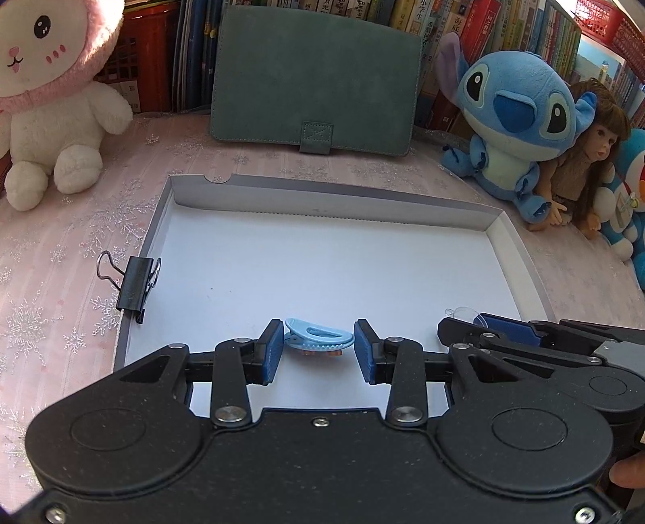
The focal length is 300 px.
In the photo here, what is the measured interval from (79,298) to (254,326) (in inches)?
4.95

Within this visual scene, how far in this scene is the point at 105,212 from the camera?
19.7 cm

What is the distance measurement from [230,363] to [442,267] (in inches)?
7.83

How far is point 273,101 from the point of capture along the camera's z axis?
264 mm

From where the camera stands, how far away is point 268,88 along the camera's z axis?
0.844 ft

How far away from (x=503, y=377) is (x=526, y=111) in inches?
10.69

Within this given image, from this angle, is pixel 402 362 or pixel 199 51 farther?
pixel 199 51

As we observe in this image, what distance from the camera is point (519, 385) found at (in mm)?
62

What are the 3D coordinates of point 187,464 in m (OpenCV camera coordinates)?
(-0.025, 0.039, 0.042)

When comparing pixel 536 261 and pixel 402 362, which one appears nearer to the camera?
pixel 402 362

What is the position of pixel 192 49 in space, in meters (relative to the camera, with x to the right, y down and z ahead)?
(-0.141, -0.225, 0.253)

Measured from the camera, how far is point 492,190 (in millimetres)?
323

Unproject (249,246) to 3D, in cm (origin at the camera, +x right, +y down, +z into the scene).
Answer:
(-5.0, -0.5, 20.8)

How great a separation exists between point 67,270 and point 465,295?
30.8cm

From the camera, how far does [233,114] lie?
0.26 m

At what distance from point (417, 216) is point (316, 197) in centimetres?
9.2

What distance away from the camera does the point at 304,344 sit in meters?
0.16

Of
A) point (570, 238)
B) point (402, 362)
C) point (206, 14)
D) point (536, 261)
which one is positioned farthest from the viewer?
point (570, 238)

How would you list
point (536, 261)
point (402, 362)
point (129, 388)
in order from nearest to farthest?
point (129, 388), point (402, 362), point (536, 261)

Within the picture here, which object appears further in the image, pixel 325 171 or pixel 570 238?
pixel 570 238

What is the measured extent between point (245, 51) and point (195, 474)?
31.0 centimetres

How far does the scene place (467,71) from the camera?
0.884 ft

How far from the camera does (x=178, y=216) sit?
0.678 ft
